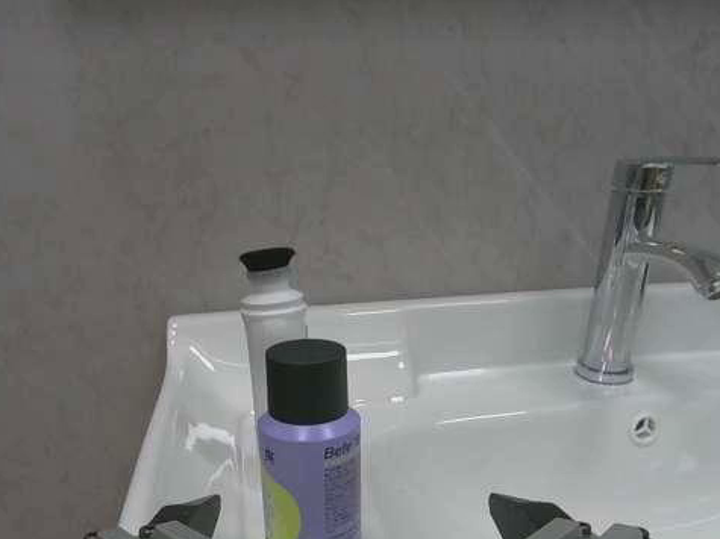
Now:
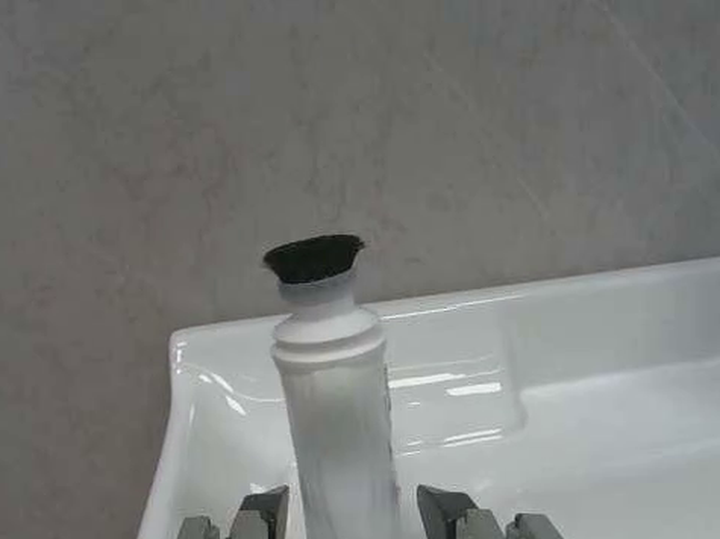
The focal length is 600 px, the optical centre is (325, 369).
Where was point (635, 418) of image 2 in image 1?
[495, 395]
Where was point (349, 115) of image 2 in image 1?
[304, 173]
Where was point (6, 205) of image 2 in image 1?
[58, 219]
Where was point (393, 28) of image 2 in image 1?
[337, 117]
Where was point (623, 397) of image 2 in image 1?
[491, 382]
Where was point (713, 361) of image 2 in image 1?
[559, 363]
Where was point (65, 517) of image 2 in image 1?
[75, 456]
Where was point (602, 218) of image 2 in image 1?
[483, 256]
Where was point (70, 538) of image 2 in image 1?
[77, 474]
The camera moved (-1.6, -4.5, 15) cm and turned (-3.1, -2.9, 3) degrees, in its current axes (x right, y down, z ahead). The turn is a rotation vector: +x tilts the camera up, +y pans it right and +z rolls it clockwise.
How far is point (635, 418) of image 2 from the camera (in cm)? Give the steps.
Same point in image 1: (495, 395)
Lens distortion: small
Without the rotation = (495, 395) rotated by (3.1, 2.9, -3) degrees = (529, 353)
Disparity in x = 529 − 635 = -106 px
Pixels from centre = 529 − 325 = 204 px
Depth = (focal length × move right − pixels from centre × move ahead) ÷ disparity = (600 × (-1.6) − 204 × 15) ÷ (-106) = (-960 − 3060) ÷ (-106) = -4020 ÷ (-106) = 37.9 cm
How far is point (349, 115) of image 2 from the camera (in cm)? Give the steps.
Same point in image 1: (304, 173)
Lens distortion: small
Without the rotation = (304, 173) rotated by (3.1, 2.9, -3) degrees = (323, 137)
Disparity in x = 323 − 349 = -26 px
Pixels from centre = 323 − 325 = -2 px
Depth = (focal length × move right − pixels from centre × move ahead) ÷ disparity = (600 × (-1.6) − (-2) × 15) ÷ (-26) = (-960 − (-30)) ÷ (-26) = -930 ÷ (-26) = 35.8 cm
